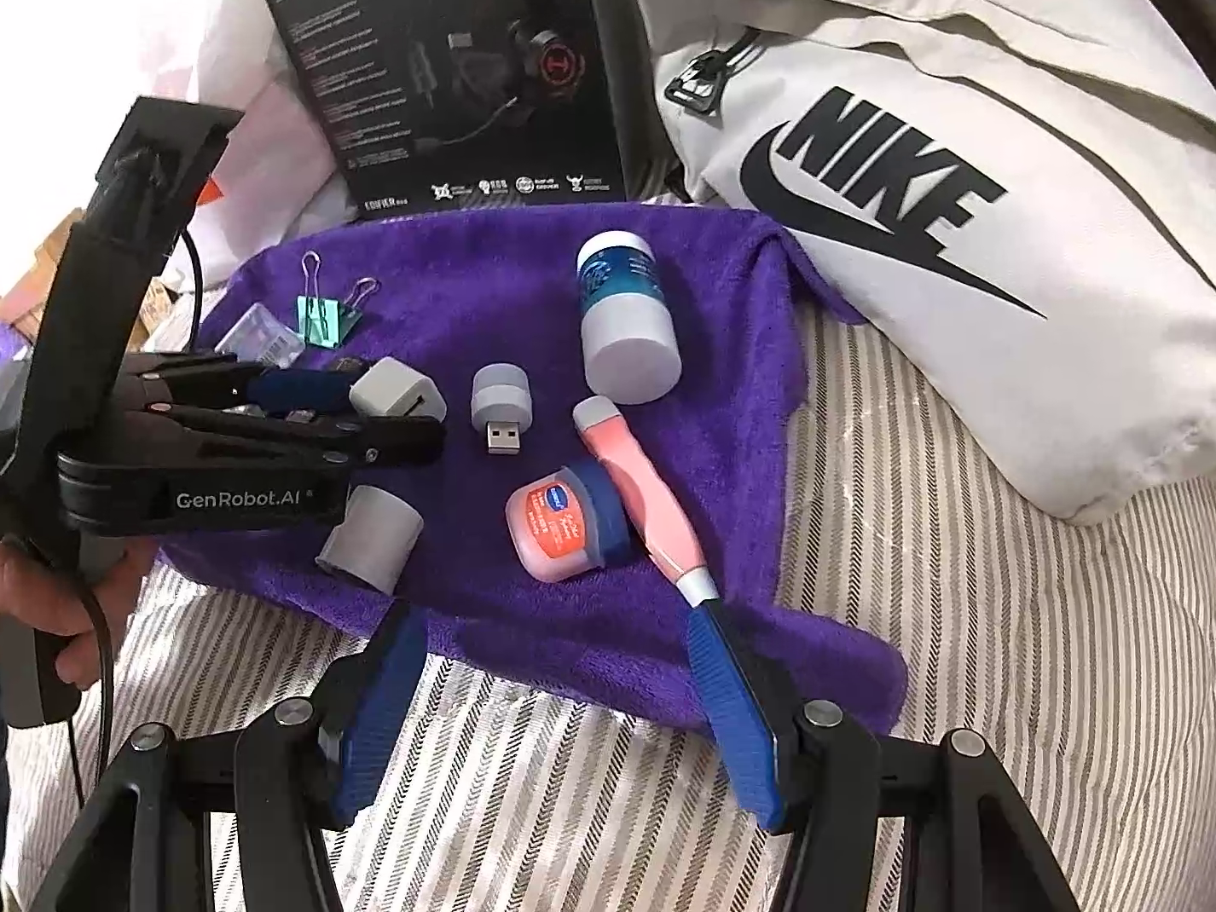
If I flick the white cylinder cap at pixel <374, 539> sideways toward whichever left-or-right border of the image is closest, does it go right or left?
left
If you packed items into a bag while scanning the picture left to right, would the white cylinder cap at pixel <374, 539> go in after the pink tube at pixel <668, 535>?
no
